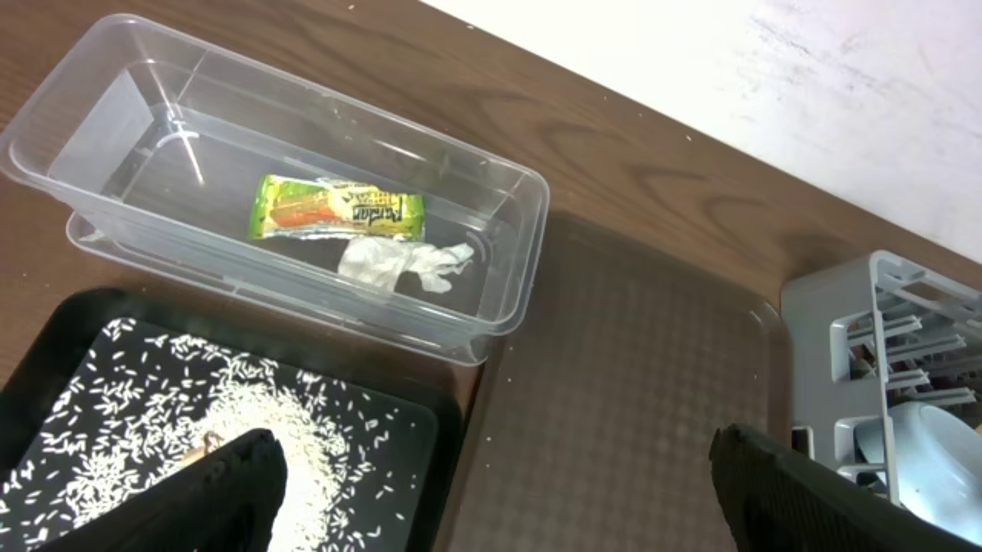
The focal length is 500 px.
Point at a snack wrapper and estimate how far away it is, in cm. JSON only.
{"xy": [332, 207], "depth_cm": 41.0}
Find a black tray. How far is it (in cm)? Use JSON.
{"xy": [94, 307], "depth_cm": 34.4}
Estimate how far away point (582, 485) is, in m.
0.40
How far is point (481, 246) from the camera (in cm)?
45.2
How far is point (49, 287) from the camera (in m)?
0.34
